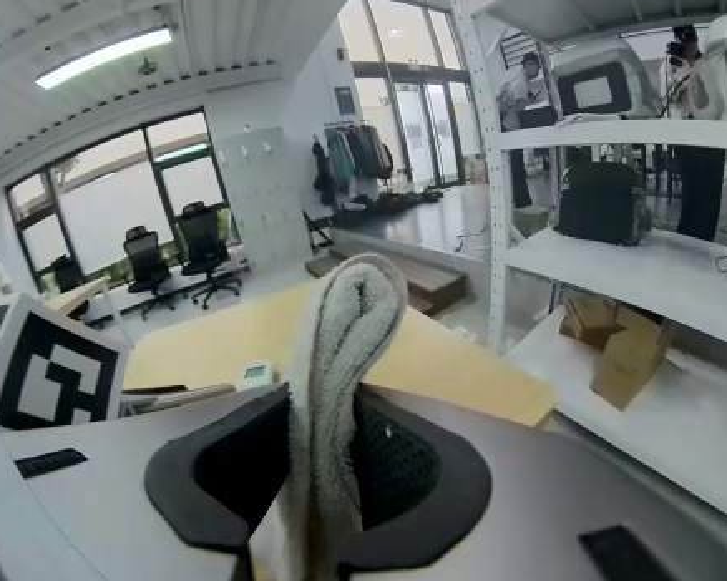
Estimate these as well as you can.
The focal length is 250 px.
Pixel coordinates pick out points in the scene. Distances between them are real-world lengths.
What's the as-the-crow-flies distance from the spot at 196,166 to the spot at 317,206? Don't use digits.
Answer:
one hundred ninety centimetres
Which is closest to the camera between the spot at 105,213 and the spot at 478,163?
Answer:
the spot at 105,213
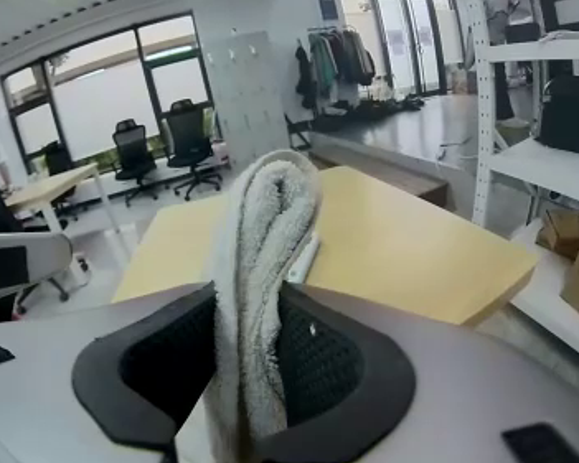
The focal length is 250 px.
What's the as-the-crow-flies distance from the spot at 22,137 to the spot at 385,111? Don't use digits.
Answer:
five hundred ninety-nine centimetres
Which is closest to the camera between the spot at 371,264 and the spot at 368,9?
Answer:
the spot at 371,264
